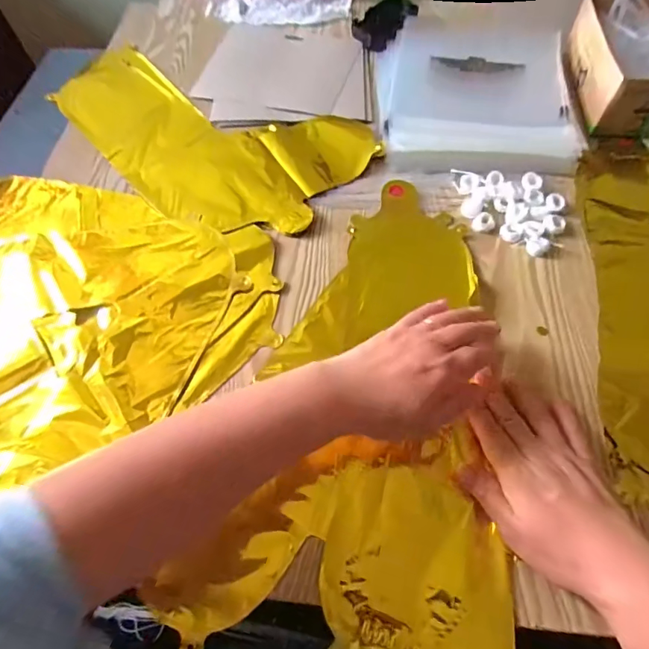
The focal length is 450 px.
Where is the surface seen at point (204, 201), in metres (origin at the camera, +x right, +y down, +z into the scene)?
(-0.133, -0.138, 0.498)

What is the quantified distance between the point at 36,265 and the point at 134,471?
0.32 meters

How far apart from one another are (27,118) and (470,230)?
0.66 metres

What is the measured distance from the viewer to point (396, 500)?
336 mm

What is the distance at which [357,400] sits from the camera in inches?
11.38

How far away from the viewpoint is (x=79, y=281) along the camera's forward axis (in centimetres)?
44.1

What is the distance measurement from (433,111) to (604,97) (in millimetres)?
188

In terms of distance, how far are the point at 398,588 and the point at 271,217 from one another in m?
0.36

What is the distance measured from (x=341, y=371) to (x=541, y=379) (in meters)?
0.19

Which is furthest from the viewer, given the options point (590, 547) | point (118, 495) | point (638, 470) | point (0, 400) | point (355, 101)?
point (355, 101)

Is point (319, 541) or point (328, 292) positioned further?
point (328, 292)

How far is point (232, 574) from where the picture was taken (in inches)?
12.24

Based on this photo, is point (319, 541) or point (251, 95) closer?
point (319, 541)

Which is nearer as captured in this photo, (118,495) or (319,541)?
(118,495)

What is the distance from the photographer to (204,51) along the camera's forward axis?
64.9cm

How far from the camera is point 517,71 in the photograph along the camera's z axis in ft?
1.87

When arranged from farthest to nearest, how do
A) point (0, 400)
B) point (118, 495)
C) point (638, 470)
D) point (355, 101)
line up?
point (355, 101) → point (0, 400) → point (638, 470) → point (118, 495)

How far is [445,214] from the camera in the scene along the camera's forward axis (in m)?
0.48

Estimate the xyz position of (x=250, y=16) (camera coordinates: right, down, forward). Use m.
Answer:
(-0.116, -0.481, 0.696)

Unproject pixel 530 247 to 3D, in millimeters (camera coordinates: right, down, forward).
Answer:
(205, -77, 445)

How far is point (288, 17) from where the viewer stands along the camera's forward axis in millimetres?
686

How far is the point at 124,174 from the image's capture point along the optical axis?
52.6cm

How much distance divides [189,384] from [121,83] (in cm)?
47.7
